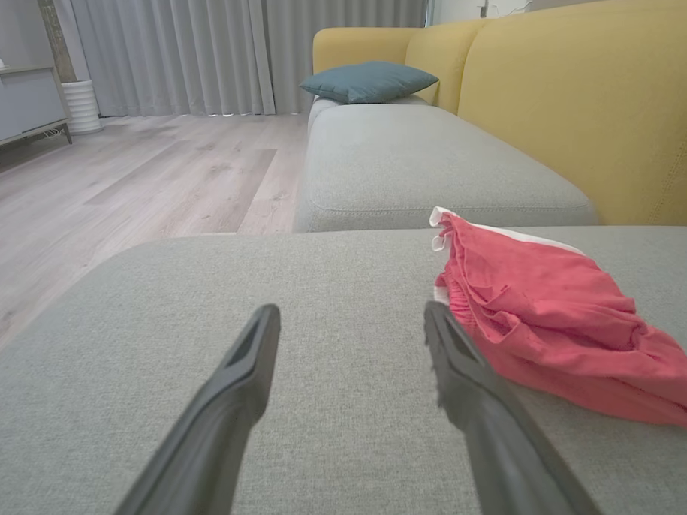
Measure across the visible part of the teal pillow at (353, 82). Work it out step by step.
Physical size ≈ 62.7 cm
Opposite edges: (302, 82), (435, 82)
Size in pixels = 435 − 302 = 133 px
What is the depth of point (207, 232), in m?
1.314
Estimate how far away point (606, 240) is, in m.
0.429
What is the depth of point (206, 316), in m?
0.315
